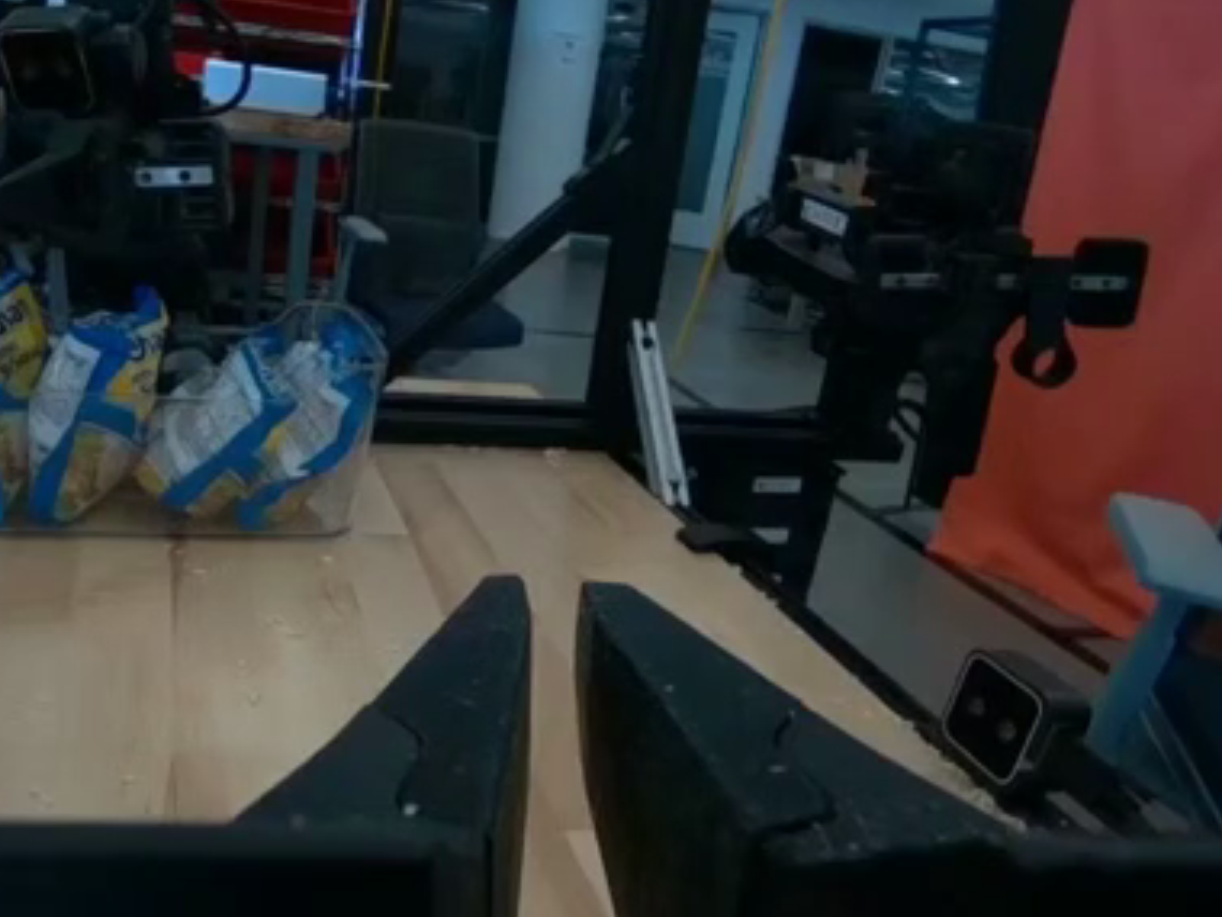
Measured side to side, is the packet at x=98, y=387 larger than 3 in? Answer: no
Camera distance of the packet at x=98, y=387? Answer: 0.531 m, roughly.
